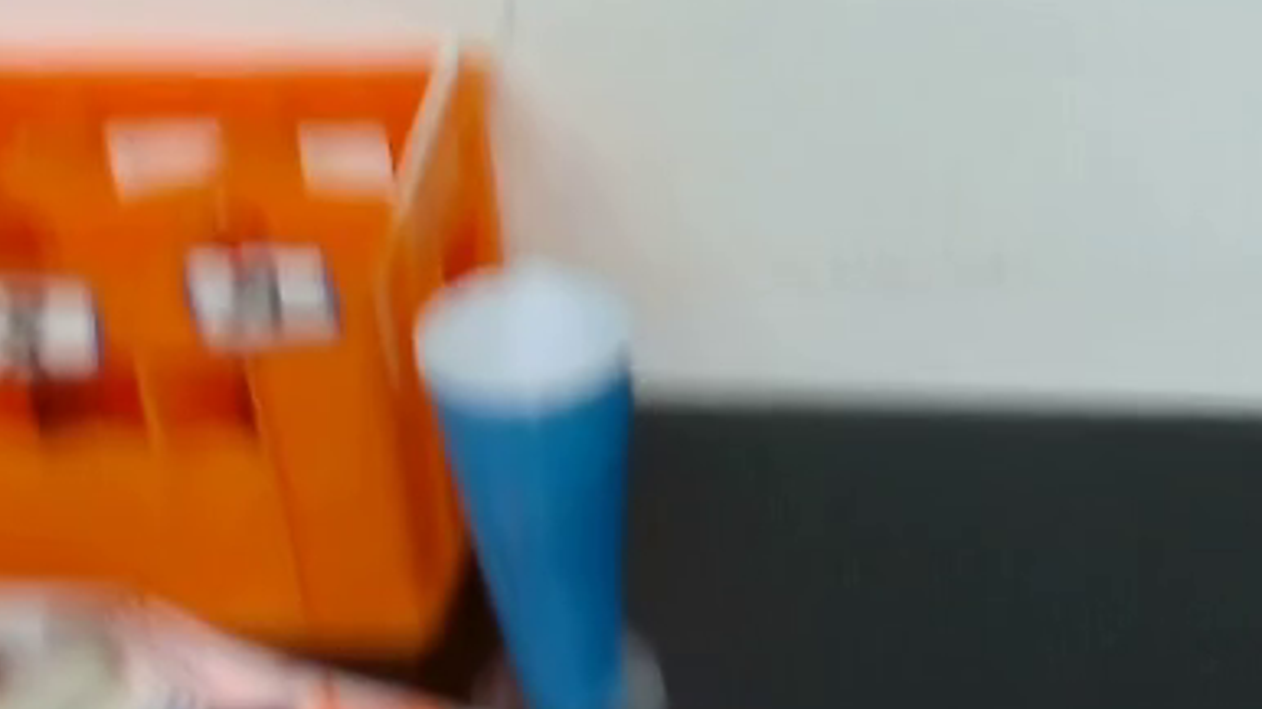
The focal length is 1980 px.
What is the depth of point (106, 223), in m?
0.62
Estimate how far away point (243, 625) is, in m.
0.59
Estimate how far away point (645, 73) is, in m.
0.65
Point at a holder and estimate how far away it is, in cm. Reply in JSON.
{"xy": [102, 308], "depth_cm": 53.7}
